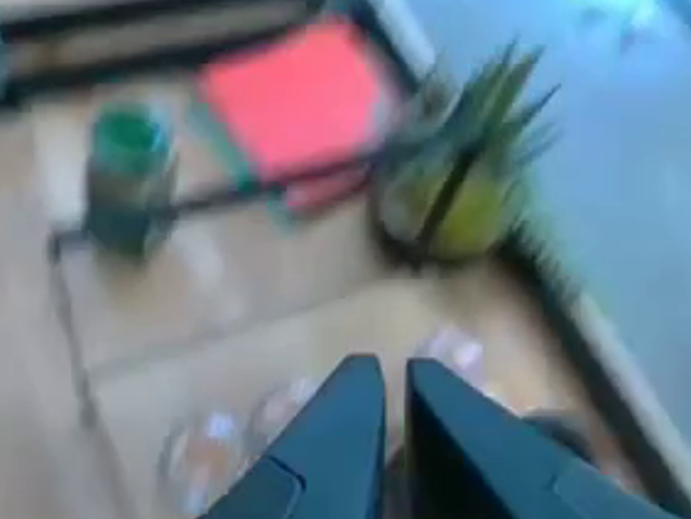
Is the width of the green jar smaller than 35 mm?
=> Nope.
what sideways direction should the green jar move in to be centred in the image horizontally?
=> Right.
